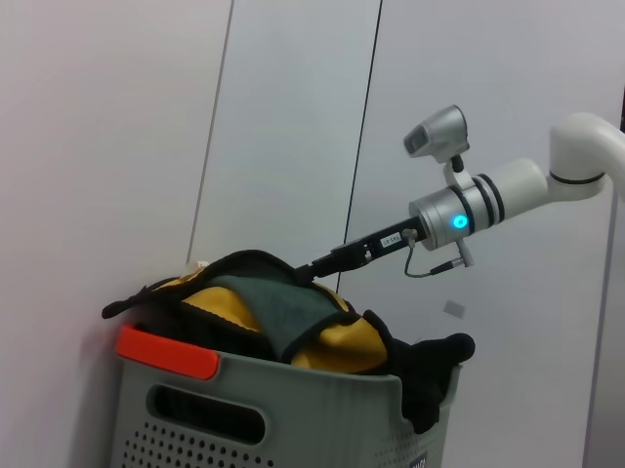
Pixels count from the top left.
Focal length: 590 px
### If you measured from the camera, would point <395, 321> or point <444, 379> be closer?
point <444, 379>

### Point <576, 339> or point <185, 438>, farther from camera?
point <576, 339>

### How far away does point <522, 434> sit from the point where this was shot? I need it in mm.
858 mm

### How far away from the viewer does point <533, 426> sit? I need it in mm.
855 mm

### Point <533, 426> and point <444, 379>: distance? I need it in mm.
301 mm

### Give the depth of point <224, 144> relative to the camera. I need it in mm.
674 mm

